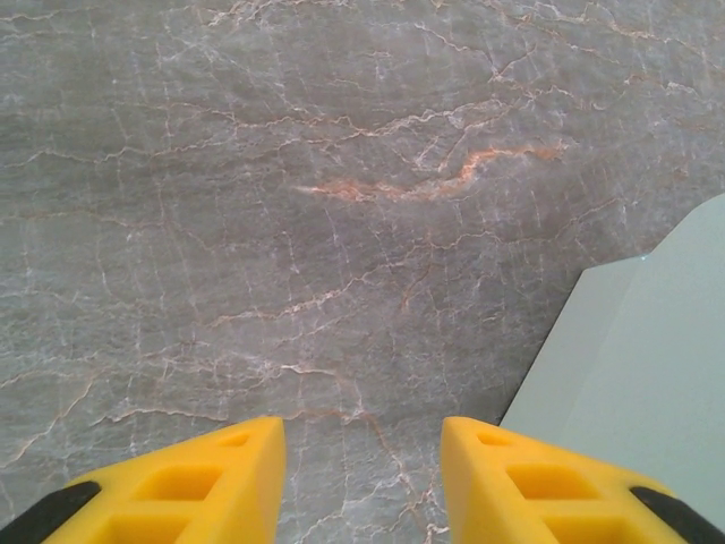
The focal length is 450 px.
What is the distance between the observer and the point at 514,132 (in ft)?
0.860

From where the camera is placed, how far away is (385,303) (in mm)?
211

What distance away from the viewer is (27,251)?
6.13 inches

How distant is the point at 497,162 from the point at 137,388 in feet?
0.697

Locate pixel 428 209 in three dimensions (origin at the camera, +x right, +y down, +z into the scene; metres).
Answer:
(0.037, -0.033, 0.229)

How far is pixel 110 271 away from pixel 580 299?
0.232 m

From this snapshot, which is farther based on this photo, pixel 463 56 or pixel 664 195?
pixel 664 195

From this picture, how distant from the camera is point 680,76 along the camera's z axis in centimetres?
34.5

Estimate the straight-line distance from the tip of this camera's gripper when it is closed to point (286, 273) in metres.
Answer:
0.110

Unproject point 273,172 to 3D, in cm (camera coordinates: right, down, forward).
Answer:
(-3.7, -4.4, 19.7)

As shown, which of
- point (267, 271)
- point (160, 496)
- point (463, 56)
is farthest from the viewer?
point (463, 56)

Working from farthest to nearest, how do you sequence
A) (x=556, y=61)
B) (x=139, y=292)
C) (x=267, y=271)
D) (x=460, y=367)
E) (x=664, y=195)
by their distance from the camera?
(x=664, y=195), (x=556, y=61), (x=460, y=367), (x=267, y=271), (x=139, y=292)

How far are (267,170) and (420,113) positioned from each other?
92 millimetres

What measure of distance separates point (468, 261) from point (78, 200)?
0.178m

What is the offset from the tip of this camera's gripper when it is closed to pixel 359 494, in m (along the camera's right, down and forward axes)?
(0.000, 0.062, 0.099)

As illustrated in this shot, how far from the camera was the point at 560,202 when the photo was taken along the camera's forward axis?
0.885 feet

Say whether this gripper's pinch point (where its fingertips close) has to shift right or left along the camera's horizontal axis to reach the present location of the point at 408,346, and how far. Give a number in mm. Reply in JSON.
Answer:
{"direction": "right", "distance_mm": 23}

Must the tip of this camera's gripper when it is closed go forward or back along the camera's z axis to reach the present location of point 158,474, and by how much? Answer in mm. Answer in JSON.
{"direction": "back", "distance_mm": 25}

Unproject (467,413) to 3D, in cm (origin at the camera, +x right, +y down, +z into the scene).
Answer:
(5.5, 7.0, 22.1)

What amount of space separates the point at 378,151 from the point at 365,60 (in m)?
0.048

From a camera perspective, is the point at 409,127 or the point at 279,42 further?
the point at 409,127

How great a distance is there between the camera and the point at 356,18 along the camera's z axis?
8.94 inches

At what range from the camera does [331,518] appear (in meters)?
0.186

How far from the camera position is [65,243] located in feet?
0.528

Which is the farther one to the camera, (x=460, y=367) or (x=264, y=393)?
(x=460, y=367)

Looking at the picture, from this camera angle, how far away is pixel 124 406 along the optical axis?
16.1cm

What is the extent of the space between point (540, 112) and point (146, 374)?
0.852 feet
